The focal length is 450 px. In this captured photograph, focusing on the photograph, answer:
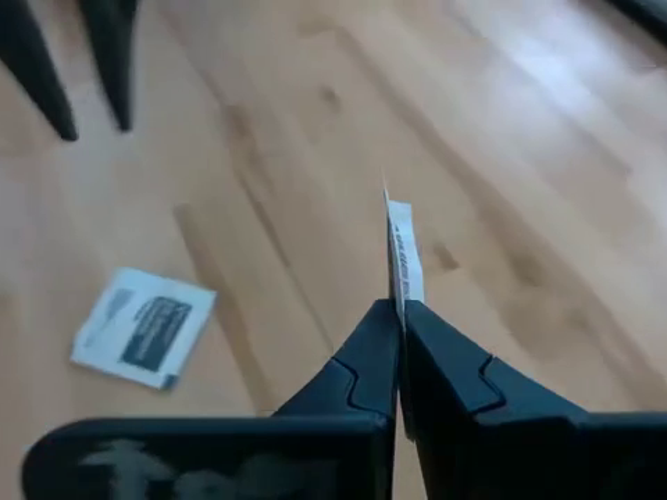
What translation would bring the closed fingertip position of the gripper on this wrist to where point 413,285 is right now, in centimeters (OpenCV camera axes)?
(0.2, -0.9, 0.4)

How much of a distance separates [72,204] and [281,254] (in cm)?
12.7

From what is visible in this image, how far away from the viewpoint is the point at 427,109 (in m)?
0.32

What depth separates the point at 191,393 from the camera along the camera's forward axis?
0.723 ft

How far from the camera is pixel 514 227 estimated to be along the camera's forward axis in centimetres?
26.7

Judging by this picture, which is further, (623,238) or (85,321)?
(623,238)

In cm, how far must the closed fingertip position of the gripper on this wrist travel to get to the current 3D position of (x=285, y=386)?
13.0

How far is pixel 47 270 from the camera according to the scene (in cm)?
25.2

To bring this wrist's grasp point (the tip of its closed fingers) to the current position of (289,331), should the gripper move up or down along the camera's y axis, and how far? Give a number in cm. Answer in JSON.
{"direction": "down", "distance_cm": 2.3}

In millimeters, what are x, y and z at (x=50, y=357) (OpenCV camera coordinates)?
(-137, 52, 229)

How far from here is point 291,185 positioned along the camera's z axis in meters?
0.28

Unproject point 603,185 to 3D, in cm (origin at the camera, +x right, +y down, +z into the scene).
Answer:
(17.6, -4.2, 28.2)

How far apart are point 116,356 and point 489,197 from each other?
22.6 centimetres

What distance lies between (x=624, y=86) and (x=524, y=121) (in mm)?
96

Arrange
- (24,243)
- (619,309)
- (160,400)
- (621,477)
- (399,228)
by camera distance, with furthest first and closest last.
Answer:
1. (24,243)
2. (619,309)
3. (160,400)
4. (399,228)
5. (621,477)

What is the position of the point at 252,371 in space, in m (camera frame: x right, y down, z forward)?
(-0.039, 0.060, 0.225)

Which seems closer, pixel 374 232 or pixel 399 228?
pixel 399 228

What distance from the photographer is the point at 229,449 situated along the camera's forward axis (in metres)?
0.04

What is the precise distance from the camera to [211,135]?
0.987 feet

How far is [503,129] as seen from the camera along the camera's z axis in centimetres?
30.6

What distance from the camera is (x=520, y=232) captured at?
0.27 m

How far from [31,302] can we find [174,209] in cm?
8.6

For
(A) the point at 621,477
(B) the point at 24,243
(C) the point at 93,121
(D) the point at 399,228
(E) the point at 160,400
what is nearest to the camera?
(A) the point at 621,477

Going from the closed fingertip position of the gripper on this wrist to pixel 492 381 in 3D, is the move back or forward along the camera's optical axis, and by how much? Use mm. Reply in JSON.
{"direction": "back", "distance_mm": 43}

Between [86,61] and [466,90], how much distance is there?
27.4 centimetres

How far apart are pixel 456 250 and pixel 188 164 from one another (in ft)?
0.57
